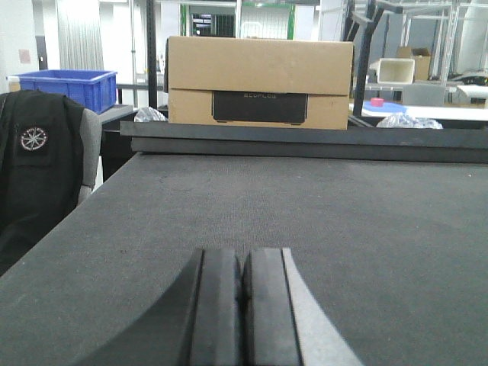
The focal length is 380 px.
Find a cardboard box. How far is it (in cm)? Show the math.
Position in the image: (258, 83)
Opposite edges: (167, 79), (349, 86)
Span in pixels = sqrt((349 - 167)^2 + (86 - 79)^2) = 182 px
True span ≈ 44.7 cm
Distance = focal length * true span / span in pixels = 380 * 44.7 / 182 = 93.3 cm
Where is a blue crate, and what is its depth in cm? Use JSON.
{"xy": [90, 88], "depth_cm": 140.2}
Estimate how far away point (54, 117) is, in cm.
104.1
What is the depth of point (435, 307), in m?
0.384
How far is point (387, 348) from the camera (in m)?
0.334
